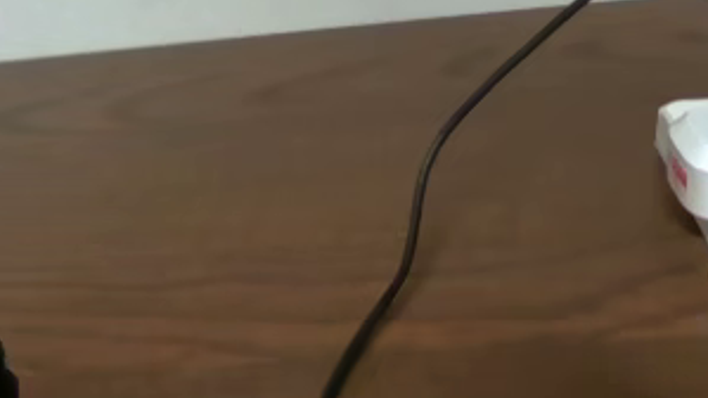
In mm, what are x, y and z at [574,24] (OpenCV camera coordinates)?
(163, -129, 555)

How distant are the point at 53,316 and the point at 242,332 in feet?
0.326

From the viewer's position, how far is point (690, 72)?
0.475 meters

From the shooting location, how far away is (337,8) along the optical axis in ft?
1.966

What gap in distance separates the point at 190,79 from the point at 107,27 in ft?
0.350

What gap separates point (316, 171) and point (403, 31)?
187 millimetres

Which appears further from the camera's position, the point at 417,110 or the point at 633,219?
the point at 417,110

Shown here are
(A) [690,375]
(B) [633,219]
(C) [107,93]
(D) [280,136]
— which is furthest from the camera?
(C) [107,93]

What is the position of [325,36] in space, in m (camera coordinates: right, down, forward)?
(-0.022, -0.128, 0.600)

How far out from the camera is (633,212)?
0.374 m

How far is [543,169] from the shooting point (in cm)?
41.3

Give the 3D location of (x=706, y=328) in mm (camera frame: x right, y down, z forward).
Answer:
(143, 52, 309)

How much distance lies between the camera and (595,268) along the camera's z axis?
0.347 m

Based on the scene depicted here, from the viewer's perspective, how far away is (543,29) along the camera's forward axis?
0.517m

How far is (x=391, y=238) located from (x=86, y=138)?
24.6cm

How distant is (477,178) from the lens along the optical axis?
16.41 inches

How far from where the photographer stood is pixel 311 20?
60.6cm

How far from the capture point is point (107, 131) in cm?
52.3

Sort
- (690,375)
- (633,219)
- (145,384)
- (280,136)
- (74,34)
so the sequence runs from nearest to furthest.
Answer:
(690,375) → (145,384) → (633,219) → (280,136) → (74,34)

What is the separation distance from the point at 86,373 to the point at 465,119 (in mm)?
253

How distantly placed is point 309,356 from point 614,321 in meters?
0.129

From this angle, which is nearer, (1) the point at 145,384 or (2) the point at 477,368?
(2) the point at 477,368

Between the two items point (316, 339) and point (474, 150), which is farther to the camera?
point (474, 150)
